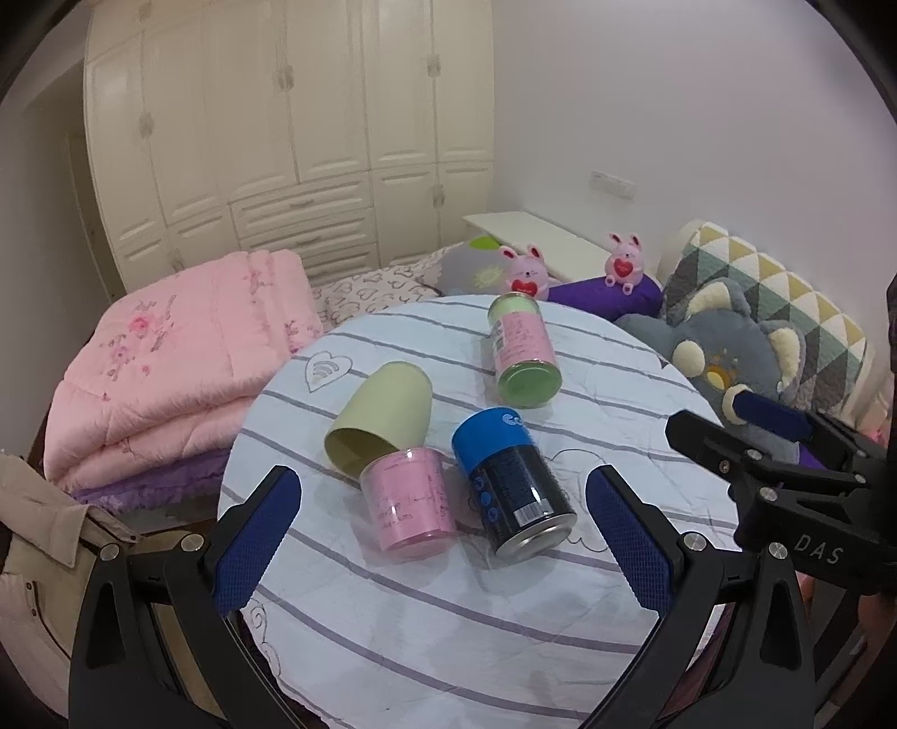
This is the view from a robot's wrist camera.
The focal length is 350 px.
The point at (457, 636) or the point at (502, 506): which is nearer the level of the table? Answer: the point at (457, 636)
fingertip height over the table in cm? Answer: about 15.3 centimetres
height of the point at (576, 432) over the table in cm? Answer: about 0.0 centimetres
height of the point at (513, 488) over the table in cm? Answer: about 5.7 centimetres
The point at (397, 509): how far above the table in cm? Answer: about 5.0 centimetres
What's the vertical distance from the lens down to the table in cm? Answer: about 26.4 centimetres
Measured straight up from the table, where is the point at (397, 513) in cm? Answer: about 4.9 centimetres
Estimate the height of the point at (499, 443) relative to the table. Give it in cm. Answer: about 5.7 centimetres
